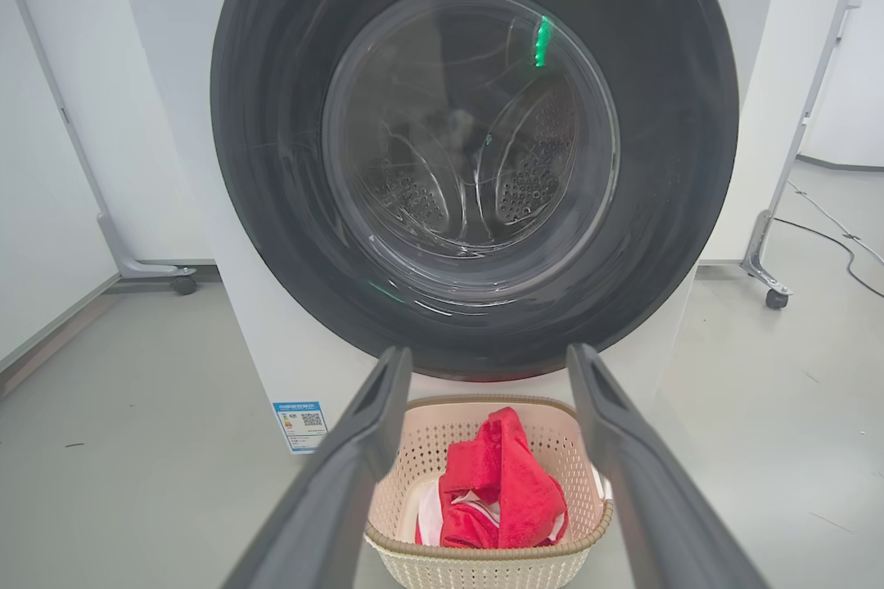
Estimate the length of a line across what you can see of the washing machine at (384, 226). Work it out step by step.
Physical span ≈ 49.3 cm
Edge pixels: (205, 226), (713, 226)
Span in pixels = 713 − 205 = 508 px
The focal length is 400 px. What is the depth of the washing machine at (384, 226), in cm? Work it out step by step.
Depth = focal length × physical span / span in pixels = 400 × 49.3 / 508 = 38.8 cm
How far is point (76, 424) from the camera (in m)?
0.620
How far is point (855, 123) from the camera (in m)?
2.294
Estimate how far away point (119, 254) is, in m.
0.936
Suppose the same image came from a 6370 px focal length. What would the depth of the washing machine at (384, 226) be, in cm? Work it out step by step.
Depth = focal length × physical span / span in pixels = 6370 × 49.3 / 508 = 618.2 cm
